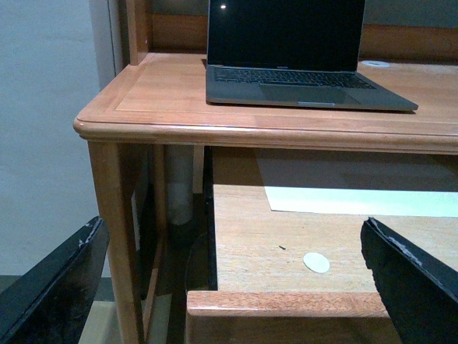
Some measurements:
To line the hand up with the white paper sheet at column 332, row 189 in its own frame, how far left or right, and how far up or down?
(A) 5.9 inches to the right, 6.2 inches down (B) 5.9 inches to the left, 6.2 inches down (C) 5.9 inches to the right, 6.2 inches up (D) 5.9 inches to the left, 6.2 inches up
A
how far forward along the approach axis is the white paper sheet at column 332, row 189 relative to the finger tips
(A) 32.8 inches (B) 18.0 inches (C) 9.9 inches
C
